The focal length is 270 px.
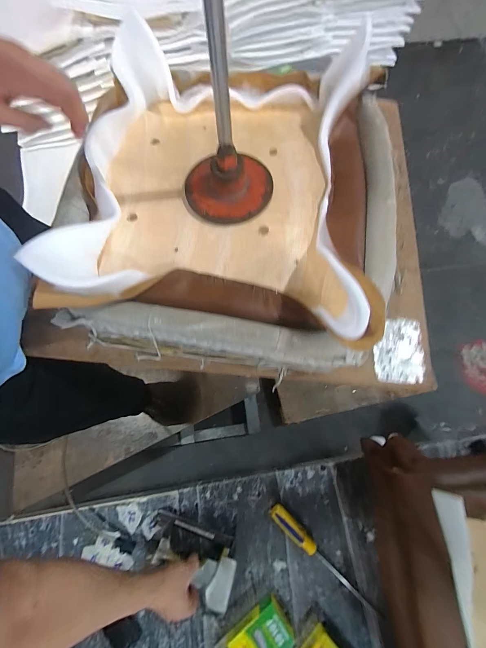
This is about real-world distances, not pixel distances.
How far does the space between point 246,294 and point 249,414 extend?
38.48 inches

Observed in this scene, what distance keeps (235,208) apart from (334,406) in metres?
1.061

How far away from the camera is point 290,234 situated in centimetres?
44.1

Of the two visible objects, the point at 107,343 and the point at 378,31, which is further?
the point at 378,31

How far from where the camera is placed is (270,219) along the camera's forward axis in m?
0.449

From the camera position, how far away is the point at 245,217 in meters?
0.445

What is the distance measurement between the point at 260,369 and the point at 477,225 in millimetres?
1986

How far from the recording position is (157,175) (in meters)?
0.481

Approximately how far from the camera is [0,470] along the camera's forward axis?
51.48 inches

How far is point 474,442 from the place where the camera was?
641 mm

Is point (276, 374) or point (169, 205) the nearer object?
point (276, 374)

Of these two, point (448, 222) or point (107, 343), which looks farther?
point (448, 222)

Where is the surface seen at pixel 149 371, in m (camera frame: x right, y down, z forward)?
(-0.402, 0.205, 1.183)

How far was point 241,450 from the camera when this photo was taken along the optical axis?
50.44 inches

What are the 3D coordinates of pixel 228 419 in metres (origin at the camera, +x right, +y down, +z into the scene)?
(-0.066, 0.451, 1.292)

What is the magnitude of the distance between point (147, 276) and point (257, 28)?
6.233 feet

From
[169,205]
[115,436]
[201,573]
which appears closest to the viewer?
[169,205]

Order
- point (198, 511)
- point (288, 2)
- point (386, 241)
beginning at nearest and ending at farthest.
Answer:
point (386, 241)
point (198, 511)
point (288, 2)

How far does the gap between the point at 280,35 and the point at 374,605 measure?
7.851 feet

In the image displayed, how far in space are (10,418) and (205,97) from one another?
68.1 cm

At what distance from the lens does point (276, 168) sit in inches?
18.90

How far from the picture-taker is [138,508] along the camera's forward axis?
2.028ft

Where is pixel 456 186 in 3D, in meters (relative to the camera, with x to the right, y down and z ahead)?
(1.385, -0.896, 1.779)
